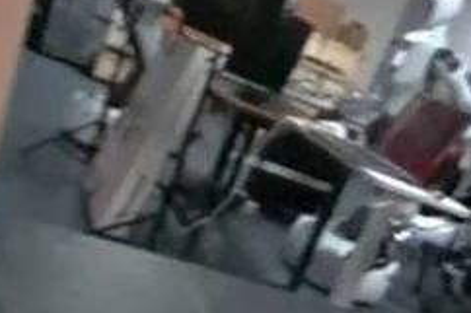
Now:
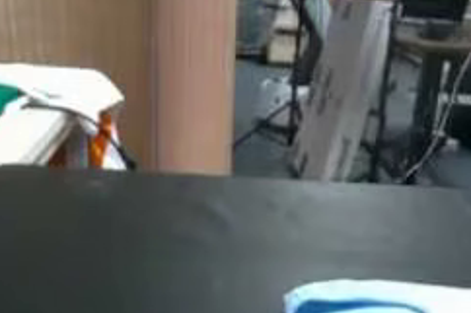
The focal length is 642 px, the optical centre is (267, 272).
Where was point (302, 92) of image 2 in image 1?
[113, 114]
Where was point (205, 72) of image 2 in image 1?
out of view
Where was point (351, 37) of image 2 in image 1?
[169, 75]
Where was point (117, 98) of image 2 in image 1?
out of view
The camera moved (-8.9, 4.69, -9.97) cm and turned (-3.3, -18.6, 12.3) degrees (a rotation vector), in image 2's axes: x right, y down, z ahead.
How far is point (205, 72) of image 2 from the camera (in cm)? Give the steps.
Match in image 1: out of view, so can't triangulate
Depth by eye ≈ 160.5 cm
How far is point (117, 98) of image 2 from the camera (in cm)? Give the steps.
Match in image 1: out of view, so can't triangulate
Depth by eye ≈ 119.9 cm
